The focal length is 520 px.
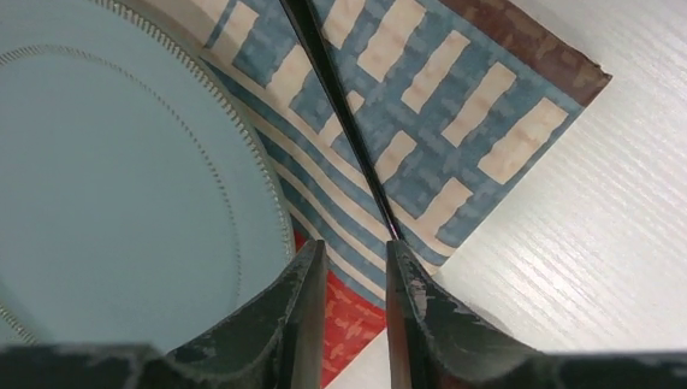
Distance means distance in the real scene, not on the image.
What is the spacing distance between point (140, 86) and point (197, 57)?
35mm

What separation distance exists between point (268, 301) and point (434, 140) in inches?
4.06

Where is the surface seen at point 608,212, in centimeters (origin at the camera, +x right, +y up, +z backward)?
(9.4, -0.6, -18.2)

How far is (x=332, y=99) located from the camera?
0.192 metres

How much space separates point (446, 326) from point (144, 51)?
165 mm

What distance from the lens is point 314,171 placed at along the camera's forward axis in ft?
0.676

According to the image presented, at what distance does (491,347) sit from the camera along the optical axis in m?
0.075

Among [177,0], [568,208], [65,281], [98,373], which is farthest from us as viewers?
[65,281]

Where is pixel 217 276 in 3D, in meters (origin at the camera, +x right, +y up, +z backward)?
(-0.055, -0.036, -0.231)

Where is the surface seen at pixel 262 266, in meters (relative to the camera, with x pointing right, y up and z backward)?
(-0.033, -0.029, -0.213)

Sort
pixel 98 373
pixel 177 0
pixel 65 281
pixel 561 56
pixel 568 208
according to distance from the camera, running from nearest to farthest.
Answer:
1. pixel 98 373
2. pixel 561 56
3. pixel 568 208
4. pixel 177 0
5. pixel 65 281

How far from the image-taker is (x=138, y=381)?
37 millimetres

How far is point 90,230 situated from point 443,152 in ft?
0.569

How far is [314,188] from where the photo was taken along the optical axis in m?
0.208

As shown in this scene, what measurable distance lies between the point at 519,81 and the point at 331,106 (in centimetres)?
6.8

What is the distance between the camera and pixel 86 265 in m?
0.259

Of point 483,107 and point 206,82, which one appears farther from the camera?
point 206,82

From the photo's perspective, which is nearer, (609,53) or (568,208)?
(609,53)

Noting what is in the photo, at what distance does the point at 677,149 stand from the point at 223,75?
16.9 cm

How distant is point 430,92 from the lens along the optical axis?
178 mm

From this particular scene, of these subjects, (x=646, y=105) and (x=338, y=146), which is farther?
(x=338, y=146)

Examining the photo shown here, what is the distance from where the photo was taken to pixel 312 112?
0.658 feet

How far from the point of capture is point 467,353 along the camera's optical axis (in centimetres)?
7.2
